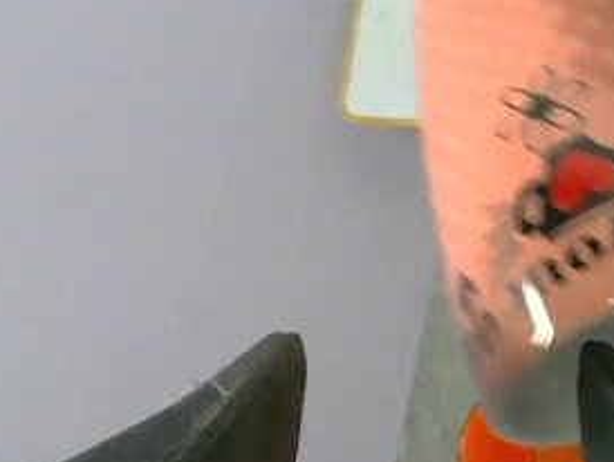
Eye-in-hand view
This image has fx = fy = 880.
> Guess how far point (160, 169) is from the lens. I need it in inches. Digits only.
29.5
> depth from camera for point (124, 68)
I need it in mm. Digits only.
730
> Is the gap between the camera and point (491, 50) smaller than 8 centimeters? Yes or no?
no
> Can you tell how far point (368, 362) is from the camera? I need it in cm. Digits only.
83.9
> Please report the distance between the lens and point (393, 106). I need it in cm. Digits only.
73.4
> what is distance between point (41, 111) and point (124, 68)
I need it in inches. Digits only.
2.8
